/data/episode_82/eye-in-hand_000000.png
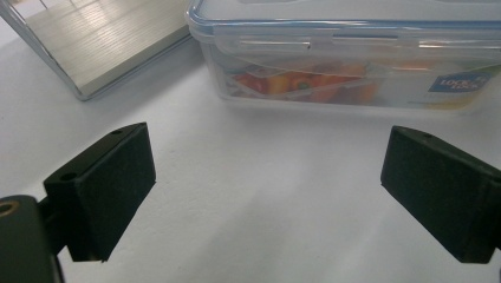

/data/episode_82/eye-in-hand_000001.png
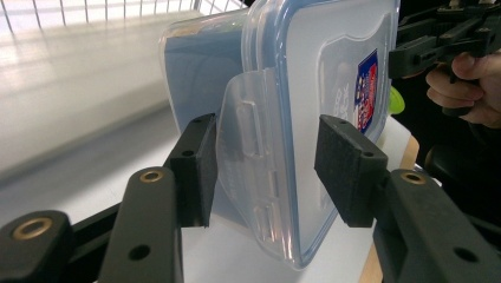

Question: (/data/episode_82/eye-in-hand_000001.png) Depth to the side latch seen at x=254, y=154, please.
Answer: Around 12.5 centimetres

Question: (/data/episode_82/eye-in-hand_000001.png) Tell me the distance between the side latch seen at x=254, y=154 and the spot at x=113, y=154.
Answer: Around 16.8 centimetres

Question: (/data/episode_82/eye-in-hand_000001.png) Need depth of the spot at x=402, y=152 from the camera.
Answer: Around 43.2 centimetres

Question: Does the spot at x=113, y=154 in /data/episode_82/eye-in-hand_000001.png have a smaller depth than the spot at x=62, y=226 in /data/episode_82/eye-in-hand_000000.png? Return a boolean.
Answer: False

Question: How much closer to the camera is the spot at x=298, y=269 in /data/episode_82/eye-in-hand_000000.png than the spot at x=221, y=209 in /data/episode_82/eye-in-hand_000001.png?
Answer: 4.4 centimetres

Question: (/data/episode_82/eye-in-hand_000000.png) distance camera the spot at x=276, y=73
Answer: Around 16.6 centimetres

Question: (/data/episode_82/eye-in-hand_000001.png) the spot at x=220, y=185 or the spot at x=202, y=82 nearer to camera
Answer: The spot at x=202, y=82

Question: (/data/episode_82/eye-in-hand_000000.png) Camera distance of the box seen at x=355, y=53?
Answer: Around 13.6 centimetres

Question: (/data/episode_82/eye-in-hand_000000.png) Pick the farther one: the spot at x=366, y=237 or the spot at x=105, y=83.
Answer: The spot at x=105, y=83

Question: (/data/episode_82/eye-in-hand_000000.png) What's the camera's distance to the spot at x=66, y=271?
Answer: Around 13.6 centimetres

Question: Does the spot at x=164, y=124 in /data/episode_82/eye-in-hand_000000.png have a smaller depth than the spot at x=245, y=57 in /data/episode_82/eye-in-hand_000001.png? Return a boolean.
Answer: False

